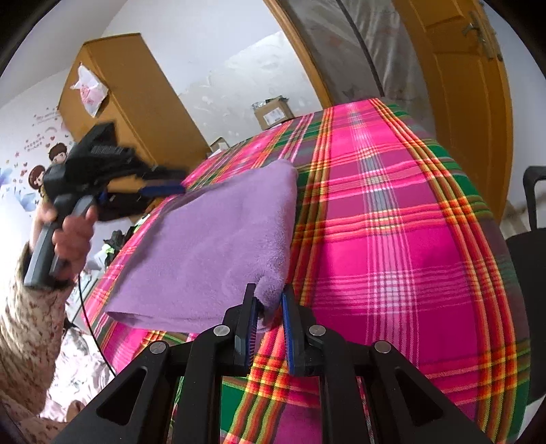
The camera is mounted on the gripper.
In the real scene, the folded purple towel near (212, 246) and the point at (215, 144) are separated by 155.0 cm, point to point.
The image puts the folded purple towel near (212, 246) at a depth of 19.1 cm.
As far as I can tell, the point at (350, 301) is 12.9 cm from the camera.
